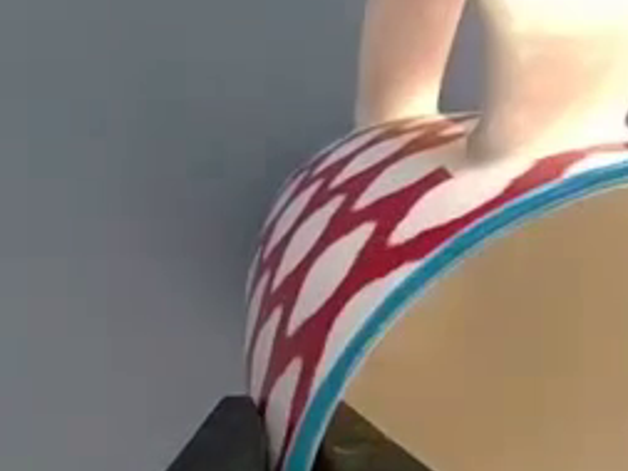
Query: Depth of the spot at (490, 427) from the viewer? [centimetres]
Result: 12.1 cm
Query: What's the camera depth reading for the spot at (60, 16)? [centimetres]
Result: 18.6 cm
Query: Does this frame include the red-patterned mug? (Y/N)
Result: Y
